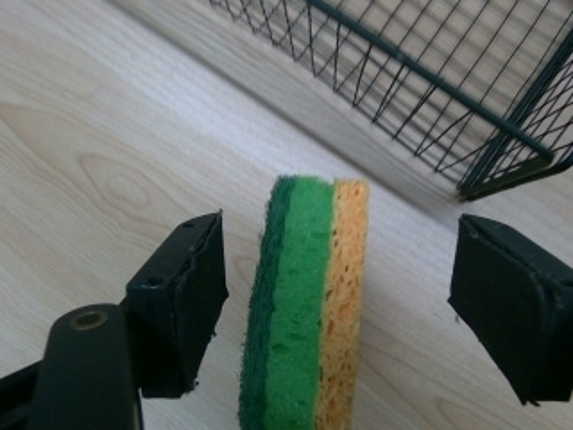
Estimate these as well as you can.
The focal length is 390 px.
<question>Okay, how far behind the sponge @ 307,303 does the spot at pixel 70,147 sit?
A. 6 cm B. 48 cm C. 24 cm D. 12 cm</question>
<answer>D</answer>
<question>Please tell me whether the spot at pixel 541,174 or the spot at pixel 373,377 is farther from the camera.
A. the spot at pixel 541,174 B. the spot at pixel 373,377</question>
<answer>B</answer>
<question>Less than 14 cm from the camera: is that where the spot at pixel 527,411 is?
A. Yes B. No</question>
<answer>B</answer>
